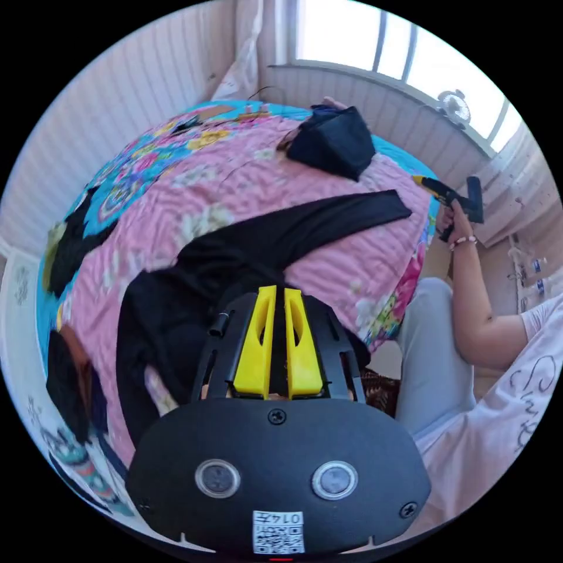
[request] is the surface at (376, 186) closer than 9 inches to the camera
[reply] no
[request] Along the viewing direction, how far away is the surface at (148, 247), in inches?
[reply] approx. 12.5 inches
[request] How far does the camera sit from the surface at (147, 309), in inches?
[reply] approx. 10.4 inches
